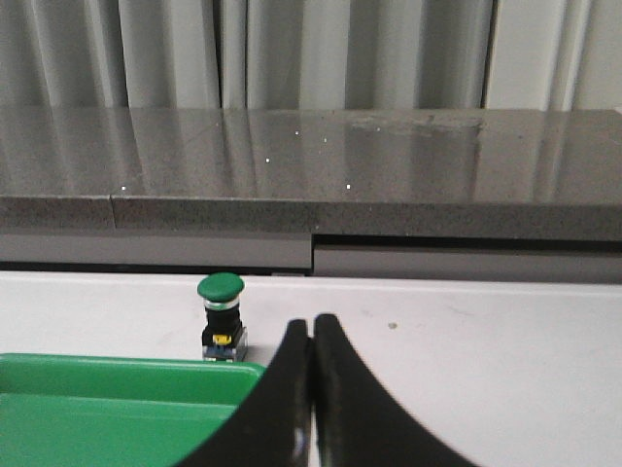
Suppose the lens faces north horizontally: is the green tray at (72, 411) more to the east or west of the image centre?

West.

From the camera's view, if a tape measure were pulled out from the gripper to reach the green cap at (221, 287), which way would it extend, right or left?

Left.

